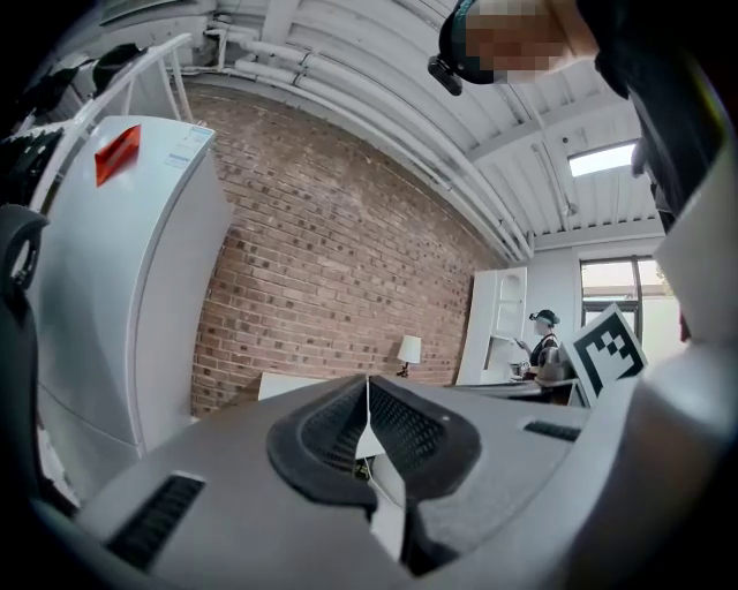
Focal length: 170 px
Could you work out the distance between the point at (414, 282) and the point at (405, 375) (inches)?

28.2 in

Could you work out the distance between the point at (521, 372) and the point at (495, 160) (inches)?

77.1 in

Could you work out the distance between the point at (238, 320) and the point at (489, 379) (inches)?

99.1 in

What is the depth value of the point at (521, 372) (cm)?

117.8 cm

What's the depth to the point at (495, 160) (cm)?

114.4 cm

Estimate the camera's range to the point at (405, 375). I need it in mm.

1161 mm

